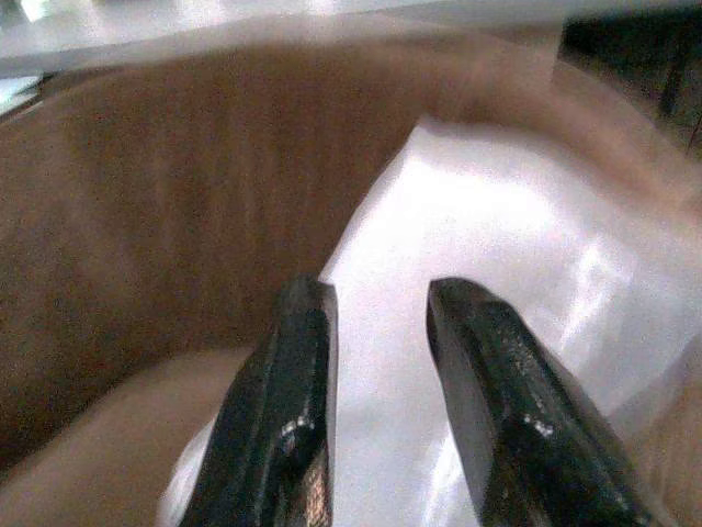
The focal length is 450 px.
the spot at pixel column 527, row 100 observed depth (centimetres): 34.3
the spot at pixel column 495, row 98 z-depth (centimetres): 35.5
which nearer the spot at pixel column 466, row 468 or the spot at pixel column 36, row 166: spot at pixel column 466, row 468
